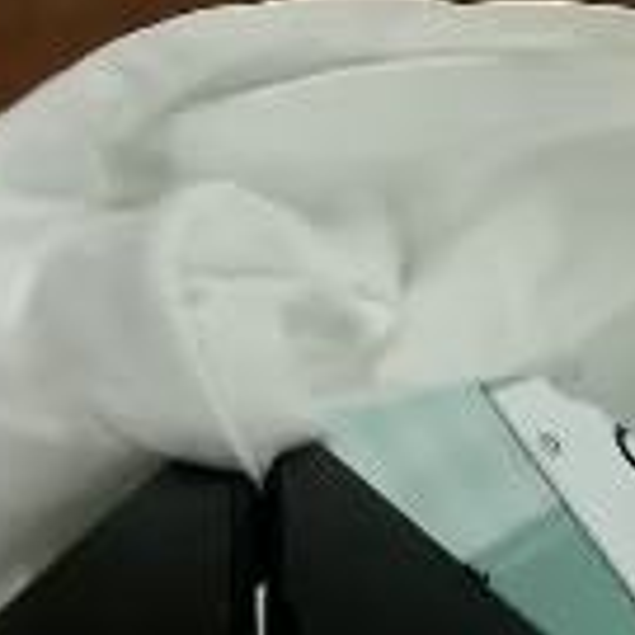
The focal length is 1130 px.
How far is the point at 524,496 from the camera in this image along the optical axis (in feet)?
3.280

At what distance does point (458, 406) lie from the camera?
102.4 cm

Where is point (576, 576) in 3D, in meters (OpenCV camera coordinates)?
(0.219, 0.219, 0.973)

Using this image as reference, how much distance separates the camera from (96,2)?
1046 mm

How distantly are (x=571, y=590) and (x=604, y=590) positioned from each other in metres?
0.042

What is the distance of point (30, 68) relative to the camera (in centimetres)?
94.2

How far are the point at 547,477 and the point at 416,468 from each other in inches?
6.34

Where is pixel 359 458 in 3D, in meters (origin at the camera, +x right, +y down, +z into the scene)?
(0.034, 0.113, 0.908)

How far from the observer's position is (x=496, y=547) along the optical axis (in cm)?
93.8

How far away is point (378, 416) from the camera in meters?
0.952

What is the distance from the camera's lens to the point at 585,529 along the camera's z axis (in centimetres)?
102.2

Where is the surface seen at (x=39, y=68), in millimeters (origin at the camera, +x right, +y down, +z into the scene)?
(-236, -212, 947)

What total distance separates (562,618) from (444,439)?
0.172 m

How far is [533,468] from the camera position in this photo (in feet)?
3.386

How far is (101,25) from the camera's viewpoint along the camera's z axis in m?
1.030
